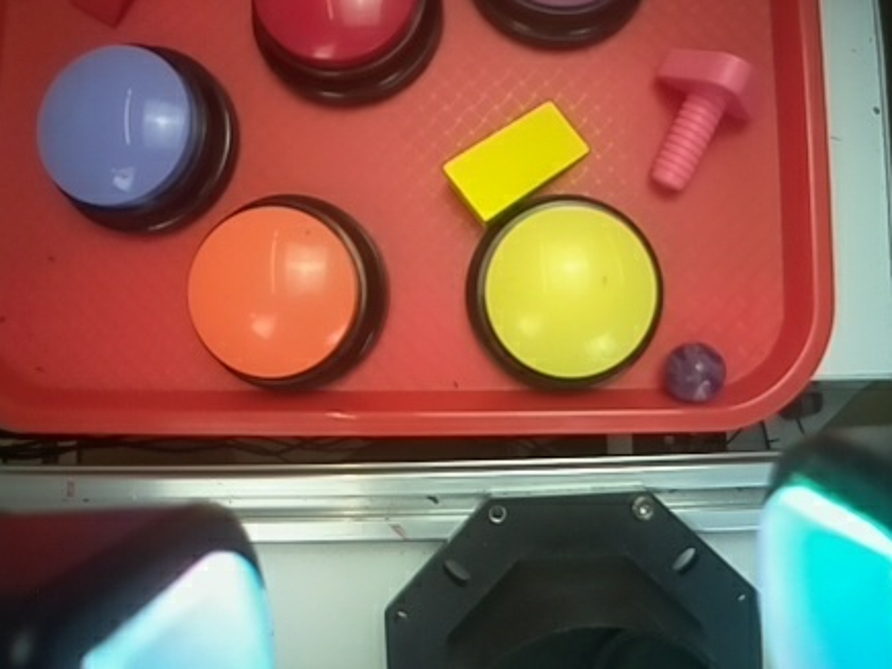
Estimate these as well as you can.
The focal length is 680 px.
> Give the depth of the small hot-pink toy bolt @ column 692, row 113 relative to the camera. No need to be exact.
The small hot-pink toy bolt @ column 692, row 113 sits about 30 centimeters away.
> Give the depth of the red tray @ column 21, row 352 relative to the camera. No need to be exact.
The red tray @ column 21, row 352 sits about 30 centimeters away.
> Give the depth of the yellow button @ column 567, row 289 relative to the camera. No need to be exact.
The yellow button @ column 567, row 289 sits about 28 centimeters away.
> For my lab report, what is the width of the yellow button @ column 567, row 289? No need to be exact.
Probably around 8 centimeters.
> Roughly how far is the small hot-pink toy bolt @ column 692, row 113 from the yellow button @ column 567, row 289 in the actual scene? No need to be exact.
About 10 centimeters apart.
